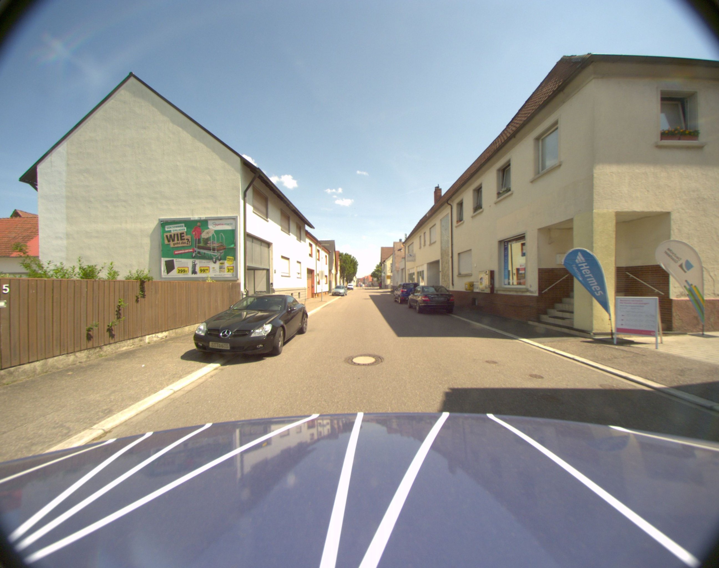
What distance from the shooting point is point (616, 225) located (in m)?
6.37

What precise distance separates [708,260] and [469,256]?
830cm

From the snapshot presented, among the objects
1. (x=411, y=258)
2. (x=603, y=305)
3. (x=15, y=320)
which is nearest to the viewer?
(x=15, y=320)

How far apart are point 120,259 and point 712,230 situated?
2095 centimetres

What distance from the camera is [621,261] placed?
7.65 m

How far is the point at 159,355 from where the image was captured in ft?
19.4

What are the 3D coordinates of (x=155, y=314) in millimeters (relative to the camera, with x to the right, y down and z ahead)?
(-5399, 715, 6625)

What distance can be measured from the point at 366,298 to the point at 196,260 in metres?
17.8

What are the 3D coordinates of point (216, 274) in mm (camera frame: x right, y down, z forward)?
(-6439, -536, 11269)

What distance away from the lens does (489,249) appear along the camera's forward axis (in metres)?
11.8

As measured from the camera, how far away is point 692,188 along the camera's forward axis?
6511 mm

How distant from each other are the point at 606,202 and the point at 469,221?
7558mm

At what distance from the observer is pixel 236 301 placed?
10914 mm

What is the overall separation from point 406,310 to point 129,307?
40.9 ft

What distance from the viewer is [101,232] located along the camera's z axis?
38.8 ft

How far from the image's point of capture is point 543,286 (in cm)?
848

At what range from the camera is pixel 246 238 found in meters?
12.3

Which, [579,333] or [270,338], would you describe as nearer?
[270,338]

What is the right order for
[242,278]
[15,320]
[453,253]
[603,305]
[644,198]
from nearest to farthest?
[15,320], [603,305], [644,198], [242,278], [453,253]

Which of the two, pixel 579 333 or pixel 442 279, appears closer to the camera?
pixel 579 333

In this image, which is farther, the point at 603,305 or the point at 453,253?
the point at 453,253

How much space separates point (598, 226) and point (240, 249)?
40.7ft

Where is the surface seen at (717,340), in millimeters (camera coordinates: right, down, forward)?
(8937, 1339, 6330)
